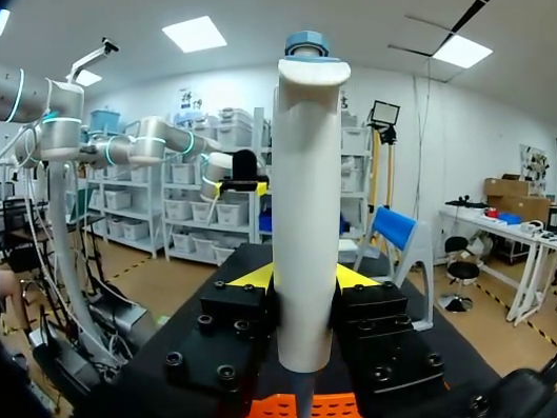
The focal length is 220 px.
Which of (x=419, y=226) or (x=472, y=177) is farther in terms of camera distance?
(x=472, y=177)

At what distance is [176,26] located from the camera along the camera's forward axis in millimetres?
1532

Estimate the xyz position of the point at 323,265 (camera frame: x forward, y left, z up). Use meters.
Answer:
(0.081, -0.017, -0.022)

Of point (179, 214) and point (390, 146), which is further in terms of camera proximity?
point (179, 214)

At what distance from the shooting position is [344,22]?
59.46 inches

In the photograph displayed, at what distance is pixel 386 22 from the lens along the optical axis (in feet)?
4.43

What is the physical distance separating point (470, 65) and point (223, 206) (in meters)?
3.49

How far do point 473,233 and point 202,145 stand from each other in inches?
138.87

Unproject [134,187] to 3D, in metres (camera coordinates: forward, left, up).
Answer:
(3.065, 2.369, 0.268)

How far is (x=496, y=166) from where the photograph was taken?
7.179ft

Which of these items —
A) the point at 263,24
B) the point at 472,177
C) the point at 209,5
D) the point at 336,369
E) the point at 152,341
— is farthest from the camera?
the point at 472,177

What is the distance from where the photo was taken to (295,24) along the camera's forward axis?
165.1 cm

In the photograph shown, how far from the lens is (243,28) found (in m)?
1.74

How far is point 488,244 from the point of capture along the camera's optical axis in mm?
2011

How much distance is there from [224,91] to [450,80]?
10.858ft

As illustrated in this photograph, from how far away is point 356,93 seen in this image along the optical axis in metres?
2.44

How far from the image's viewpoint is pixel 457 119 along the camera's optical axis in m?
2.24

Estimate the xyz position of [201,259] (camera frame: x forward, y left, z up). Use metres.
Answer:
(2.477, 0.913, -0.605)

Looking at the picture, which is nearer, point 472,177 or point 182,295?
point 182,295

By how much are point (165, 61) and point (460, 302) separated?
4.47 m

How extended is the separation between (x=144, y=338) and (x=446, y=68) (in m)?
4.02

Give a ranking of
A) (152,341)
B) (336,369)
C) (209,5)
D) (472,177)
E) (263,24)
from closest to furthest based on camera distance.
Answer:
1. (336,369)
2. (152,341)
3. (209,5)
4. (263,24)
5. (472,177)

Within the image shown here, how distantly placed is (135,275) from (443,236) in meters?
3.88
